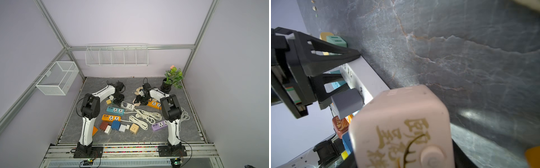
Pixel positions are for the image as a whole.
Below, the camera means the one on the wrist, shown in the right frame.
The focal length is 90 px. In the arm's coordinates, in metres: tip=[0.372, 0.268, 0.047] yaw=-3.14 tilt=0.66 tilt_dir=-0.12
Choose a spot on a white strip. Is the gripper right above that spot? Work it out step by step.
White strip: at (365, 73)
Spot straight below the gripper: (422, 116)
Offset right in the picture ≈ -0.096 m
Offset up in the picture ≈ 0.039 m
Picture right, in the arm's axes = (cos(yaw), sin(yaw)) = (cos(-3.14), sin(-3.14)) = (-1.000, -0.002)
Picture up, in the arm's axes = (-sin(yaw), cos(yaw)) = (0.002, -1.000)
Move = offset right · picture right + offset up · picture up = -0.096 · (-1.000, -0.002) + 0.039 · (0.002, -1.000) = (0.096, -0.039) m
Target = tip + move = (0.372, 0.268) + (0.096, -0.039) = (0.468, 0.229) m
Length of the move = √(0.096² + (-0.039)²) = 0.104 m
Lined up (within 0.02 m)? 0.104 ≥ 0.02, so no
